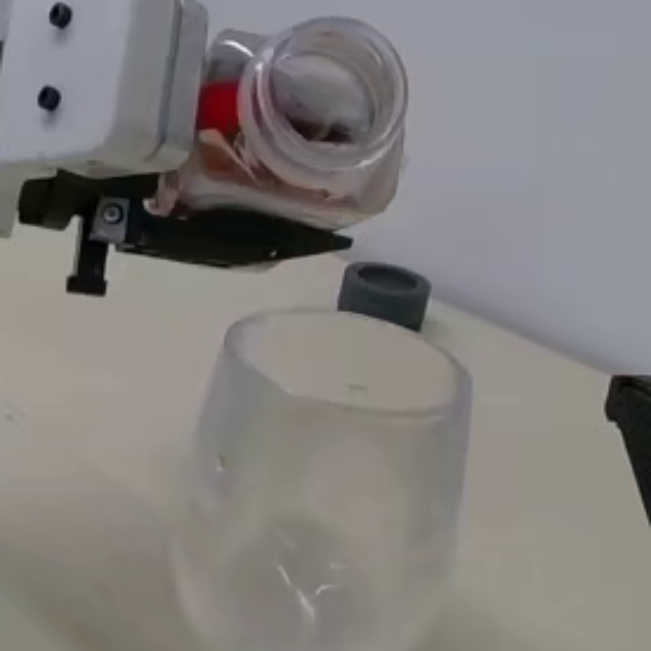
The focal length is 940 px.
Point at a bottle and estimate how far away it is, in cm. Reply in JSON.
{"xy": [303, 107], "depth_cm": 22.0}
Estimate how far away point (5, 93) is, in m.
0.214
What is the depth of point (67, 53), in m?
0.201
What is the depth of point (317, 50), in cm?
21.7
